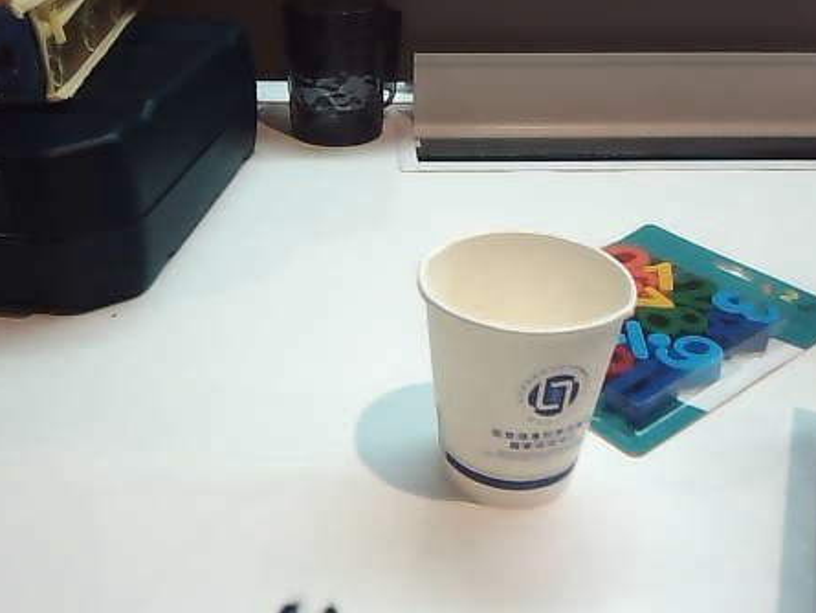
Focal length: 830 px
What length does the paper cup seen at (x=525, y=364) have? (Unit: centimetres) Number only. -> 9.8
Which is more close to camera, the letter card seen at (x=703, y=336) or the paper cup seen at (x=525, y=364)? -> paper cup
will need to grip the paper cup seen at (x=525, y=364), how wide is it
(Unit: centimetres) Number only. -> 6.2
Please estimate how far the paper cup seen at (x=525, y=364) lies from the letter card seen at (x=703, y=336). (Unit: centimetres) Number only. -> 16.4
